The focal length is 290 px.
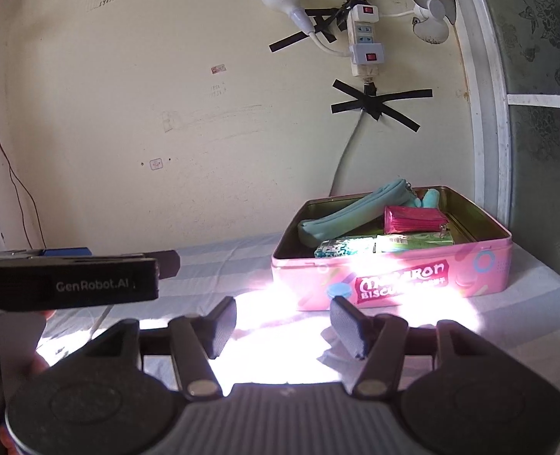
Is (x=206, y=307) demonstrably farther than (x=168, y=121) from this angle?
No

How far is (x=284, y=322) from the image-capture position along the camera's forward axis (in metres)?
0.329

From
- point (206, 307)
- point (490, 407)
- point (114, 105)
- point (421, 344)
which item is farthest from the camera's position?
point (114, 105)

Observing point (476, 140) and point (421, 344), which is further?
point (476, 140)

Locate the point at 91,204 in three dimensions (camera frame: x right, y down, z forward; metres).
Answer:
(-0.525, -0.067, 0.672)

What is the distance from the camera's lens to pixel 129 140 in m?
0.608

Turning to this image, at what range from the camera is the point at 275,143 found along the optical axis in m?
0.593

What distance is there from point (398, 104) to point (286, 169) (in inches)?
11.32

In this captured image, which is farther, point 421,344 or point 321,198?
point 321,198

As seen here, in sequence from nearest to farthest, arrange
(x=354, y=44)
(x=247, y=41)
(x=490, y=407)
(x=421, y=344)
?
(x=490, y=407)
(x=421, y=344)
(x=354, y=44)
(x=247, y=41)

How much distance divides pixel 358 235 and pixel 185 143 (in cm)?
42.4

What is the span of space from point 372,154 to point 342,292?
376 mm

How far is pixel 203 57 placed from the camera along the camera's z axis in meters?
0.535

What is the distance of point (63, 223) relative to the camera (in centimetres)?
69.8

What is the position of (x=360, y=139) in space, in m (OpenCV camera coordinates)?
(0.170, -0.188, 0.576)

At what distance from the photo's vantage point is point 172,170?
24.74 inches

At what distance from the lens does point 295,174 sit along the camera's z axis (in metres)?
0.614

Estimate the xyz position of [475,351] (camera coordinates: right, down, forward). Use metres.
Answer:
(0.056, 0.035, 0.063)

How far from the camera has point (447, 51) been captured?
0.483 meters

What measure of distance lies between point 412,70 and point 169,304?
66.5 centimetres

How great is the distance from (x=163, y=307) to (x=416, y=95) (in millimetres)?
648

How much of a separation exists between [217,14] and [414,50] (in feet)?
1.448

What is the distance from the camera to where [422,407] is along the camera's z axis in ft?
0.148
